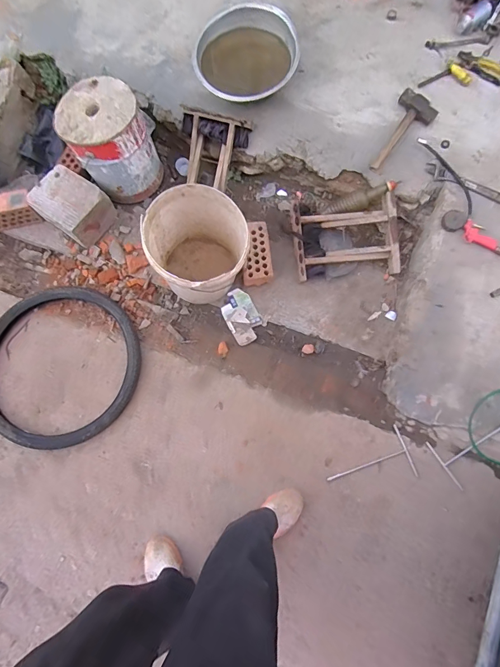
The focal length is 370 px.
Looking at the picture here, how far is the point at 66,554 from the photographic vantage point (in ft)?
3.843

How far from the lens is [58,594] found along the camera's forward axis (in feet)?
3.738

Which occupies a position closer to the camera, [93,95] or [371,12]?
[93,95]

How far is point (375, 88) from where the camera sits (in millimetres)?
1306

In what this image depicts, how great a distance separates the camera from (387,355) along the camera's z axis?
132.5cm

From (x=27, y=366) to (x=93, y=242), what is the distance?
0.526 m

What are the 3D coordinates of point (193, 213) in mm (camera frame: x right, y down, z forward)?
(-191, -403, 1233)

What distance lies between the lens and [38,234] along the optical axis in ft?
4.883

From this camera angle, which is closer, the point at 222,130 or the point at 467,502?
the point at 467,502

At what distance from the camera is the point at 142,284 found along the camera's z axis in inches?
56.16

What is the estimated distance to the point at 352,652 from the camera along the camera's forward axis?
43.04 inches

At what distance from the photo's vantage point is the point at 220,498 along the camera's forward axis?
122.0cm

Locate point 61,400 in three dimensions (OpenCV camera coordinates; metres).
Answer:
(-0.668, 0.237, 1.300)

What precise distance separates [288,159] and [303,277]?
0.452m

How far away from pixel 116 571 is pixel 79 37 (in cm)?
189.9

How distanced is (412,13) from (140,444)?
6.036 ft

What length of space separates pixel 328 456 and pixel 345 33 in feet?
4.937

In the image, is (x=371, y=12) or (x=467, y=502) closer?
(x=467, y=502)

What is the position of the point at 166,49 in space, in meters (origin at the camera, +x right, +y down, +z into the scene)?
(-0.312, -1.060, 1.371)

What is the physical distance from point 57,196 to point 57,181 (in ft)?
0.220

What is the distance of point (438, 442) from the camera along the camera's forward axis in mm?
1251
